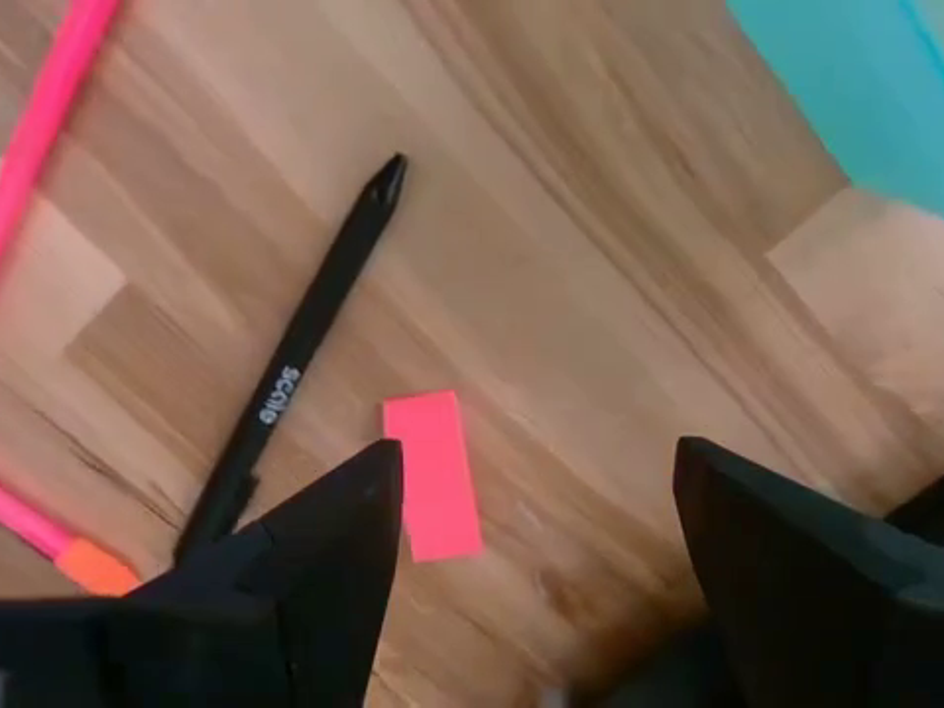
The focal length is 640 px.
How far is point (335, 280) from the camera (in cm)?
16.9
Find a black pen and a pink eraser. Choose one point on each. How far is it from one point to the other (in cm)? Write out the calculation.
Black pen: at (294, 384), depth ≈ 17.6 cm
Pink eraser: at (431, 500), depth ≈ 19.0 cm
Offset in the image plane ≈ 5.1 cm
Depth offset = 19.0 - 17.6 = 1.4 cm
Total distance = sqrt(offset in the image plane^2 + depth offset^2) = sqrt(5.1^2 + 1.4^2) = 5.3 cm
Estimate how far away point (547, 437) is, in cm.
18.8
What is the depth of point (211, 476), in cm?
18.9
